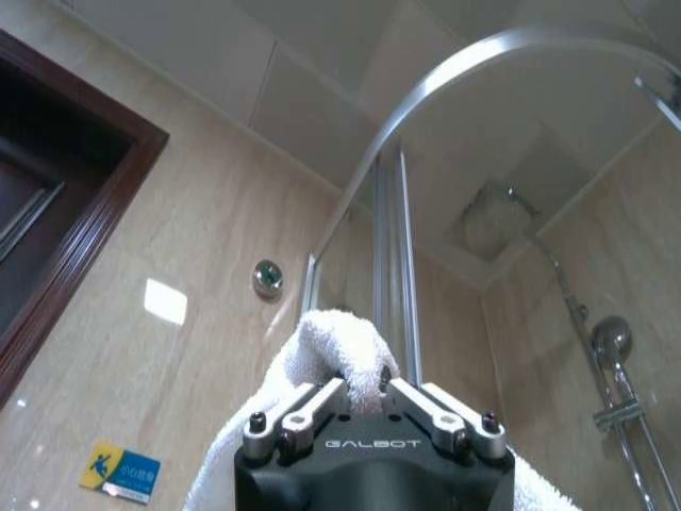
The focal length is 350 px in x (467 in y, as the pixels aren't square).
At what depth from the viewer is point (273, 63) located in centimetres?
128.9

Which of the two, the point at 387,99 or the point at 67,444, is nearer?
the point at 67,444

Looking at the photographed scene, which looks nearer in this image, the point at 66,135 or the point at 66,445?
the point at 66,445

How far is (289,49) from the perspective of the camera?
1260 millimetres

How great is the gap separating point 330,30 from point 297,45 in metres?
0.128

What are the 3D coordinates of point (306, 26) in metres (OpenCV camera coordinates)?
(-0.131, -0.626, 1.222)

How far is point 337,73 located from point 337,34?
10.3 centimetres

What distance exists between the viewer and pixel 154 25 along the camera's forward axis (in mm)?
1253

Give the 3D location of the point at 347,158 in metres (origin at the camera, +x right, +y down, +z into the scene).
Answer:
(0.016, -0.326, 1.469)

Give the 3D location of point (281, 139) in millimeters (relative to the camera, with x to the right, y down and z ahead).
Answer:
(-263, -378, 1445)

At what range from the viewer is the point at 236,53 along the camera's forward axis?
1284 mm

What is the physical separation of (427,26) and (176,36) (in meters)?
0.918

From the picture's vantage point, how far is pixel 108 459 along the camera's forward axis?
0.751 meters

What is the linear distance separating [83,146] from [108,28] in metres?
0.376

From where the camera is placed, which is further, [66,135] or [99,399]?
[66,135]

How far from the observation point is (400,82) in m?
1.296

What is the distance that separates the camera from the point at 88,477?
0.724 metres

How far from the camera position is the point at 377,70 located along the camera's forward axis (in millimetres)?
1278

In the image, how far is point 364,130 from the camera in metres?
1.400

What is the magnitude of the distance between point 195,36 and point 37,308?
2.810ft

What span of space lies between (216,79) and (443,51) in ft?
2.820
